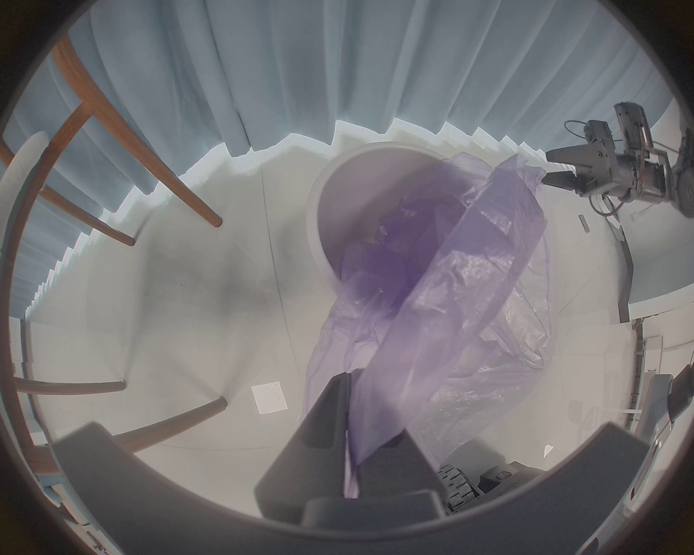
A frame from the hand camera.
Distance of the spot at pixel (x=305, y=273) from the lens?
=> 39.5 cm.
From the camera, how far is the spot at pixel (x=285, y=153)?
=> 47.1 cm.
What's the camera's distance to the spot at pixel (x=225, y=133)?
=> 34.1 cm.
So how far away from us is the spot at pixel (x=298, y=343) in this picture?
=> 35.6 cm.
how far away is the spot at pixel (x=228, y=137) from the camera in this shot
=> 35.4 cm.
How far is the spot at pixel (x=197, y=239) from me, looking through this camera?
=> 38.9 cm.
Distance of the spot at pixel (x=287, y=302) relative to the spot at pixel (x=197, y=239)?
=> 29.2 cm.
